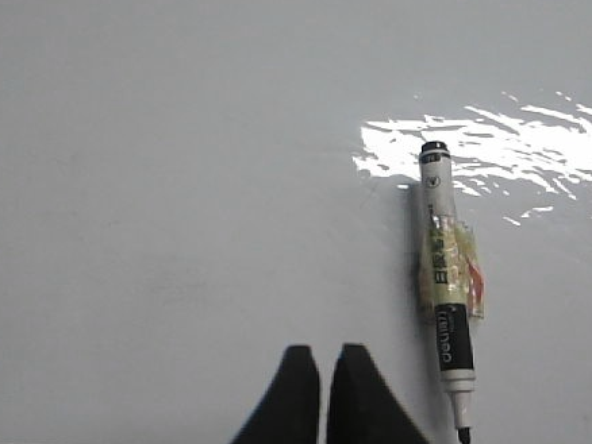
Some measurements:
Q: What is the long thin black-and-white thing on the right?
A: A marker pen
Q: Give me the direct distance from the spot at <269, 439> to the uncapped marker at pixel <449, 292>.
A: 21.7 centimeters
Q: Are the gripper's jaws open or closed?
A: Nearly closed
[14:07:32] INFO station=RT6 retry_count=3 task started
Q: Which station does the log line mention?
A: RT6
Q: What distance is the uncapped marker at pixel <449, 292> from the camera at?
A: 28.8 centimeters
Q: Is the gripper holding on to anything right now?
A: No, nothing
